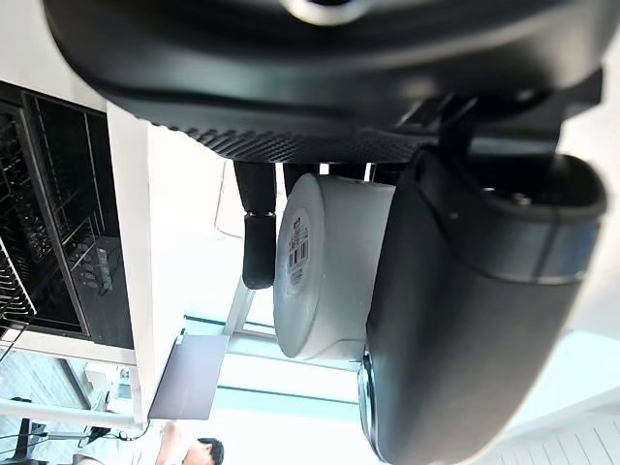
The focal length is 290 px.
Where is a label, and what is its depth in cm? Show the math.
Location: (300, 228)
Edges: (296, 291), (300, 209)
Size in the image = sqrt((300 - 296)**2 + (291 - 209)**2) = 82 px
True size ~ 3.0 cm
Distance = focal length * true size / size in the image = 290 * 3.0 / 82 = 10.6 cm
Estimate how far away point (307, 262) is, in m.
0.093
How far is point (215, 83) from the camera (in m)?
0.046
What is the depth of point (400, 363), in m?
0.061
